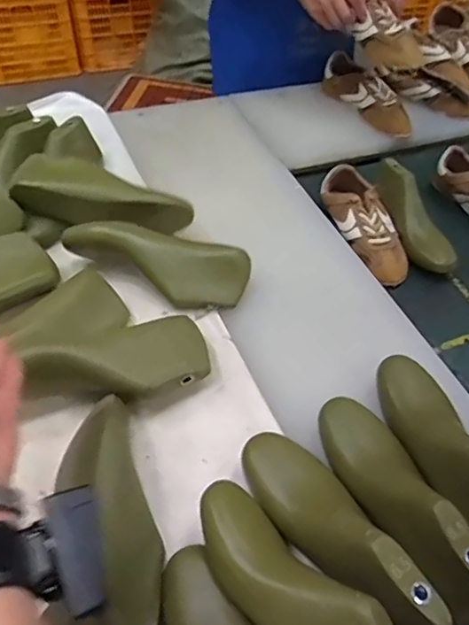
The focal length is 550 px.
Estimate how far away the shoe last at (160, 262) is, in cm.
69.2
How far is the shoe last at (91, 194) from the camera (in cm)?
73.4
